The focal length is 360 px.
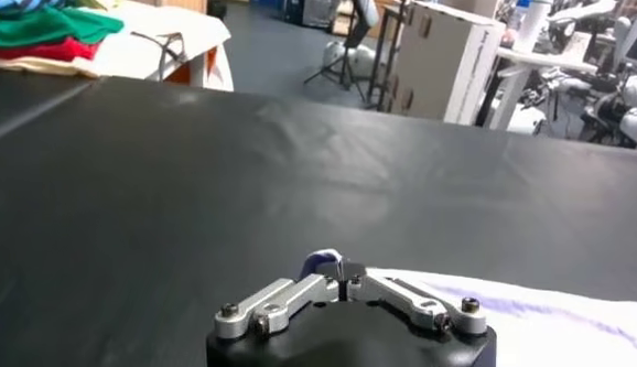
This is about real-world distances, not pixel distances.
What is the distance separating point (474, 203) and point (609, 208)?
16.2 centimetres

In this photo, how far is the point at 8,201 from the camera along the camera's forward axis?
25.4 cm

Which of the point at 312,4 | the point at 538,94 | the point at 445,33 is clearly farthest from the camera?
the point at 312,4

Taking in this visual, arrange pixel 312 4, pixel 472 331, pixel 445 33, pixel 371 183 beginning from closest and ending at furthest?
pixel 472 331 < pixel 371 183 < pixel 445 33 < pixel 312 4

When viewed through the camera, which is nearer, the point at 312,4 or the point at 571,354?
the point at 571,354

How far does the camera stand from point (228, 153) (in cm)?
35.4

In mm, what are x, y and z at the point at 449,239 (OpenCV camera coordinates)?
(105, 45, 289)

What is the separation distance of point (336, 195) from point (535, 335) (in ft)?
0.58

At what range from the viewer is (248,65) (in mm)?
3474

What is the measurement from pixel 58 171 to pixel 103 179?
36 mm

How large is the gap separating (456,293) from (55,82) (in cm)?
49.7

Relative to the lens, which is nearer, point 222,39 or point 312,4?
point 222,39

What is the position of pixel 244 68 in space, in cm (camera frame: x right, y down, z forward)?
(-69.2, -106.7, 337.9)

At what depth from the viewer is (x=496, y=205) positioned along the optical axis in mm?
345

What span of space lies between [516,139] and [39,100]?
590mm

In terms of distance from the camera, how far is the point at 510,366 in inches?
8.91

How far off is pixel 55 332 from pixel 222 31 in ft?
2.94

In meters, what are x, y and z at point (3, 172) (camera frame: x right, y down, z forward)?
(-0.241, -0.008, 0.280)

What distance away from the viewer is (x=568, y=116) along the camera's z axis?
354.8 cm

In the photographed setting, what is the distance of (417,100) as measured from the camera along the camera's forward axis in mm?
1514

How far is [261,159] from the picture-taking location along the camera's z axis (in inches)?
13.96

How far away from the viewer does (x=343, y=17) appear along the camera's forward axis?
213.64 inches
